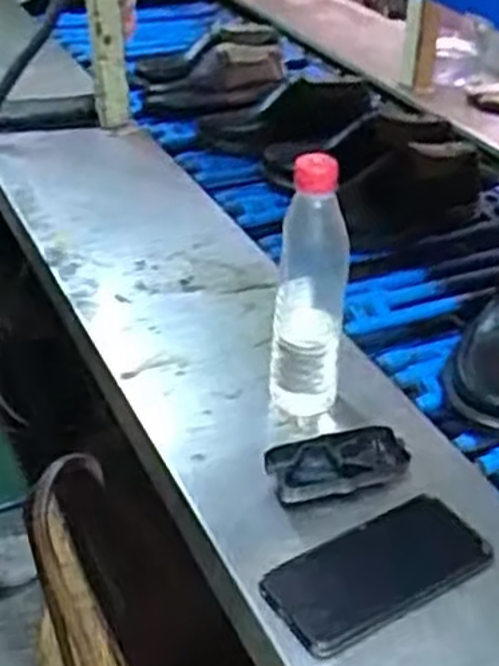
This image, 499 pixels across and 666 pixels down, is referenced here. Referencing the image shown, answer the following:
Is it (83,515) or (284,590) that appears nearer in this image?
(284,590)

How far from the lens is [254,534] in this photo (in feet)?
2.21

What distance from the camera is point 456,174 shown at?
1.23 metres

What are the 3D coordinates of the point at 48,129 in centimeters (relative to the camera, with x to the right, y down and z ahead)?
(-29.6, -30.0, 138.5)

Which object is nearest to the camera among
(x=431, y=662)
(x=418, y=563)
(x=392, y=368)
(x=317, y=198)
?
(x=431, y=662)

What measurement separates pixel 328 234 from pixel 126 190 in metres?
0.55

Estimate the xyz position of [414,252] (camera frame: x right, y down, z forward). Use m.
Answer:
(0.219, -0.106, 1.190)

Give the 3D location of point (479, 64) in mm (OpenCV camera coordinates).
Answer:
(424, -491, 1672)

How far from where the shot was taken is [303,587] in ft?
2.01

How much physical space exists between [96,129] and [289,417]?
74.2 cm

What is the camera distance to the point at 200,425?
2.567ft

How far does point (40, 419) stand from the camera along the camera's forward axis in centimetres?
181.5

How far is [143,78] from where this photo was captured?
1548 millimetres

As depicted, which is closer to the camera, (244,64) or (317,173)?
(317,173)

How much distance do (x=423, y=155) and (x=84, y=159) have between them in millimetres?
474

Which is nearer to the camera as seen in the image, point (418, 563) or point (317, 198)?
point (418, 563)

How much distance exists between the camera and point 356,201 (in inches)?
47.17

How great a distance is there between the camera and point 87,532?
1.29 m

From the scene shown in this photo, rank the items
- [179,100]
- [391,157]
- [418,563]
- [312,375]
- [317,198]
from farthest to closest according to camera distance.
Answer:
[179,100], [391,157], [312,375], [317,198], [418,563]

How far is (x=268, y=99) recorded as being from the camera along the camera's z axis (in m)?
1.39

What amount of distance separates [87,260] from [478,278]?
473mm

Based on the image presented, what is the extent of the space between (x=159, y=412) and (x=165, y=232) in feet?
1.14

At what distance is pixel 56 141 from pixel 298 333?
0.70m
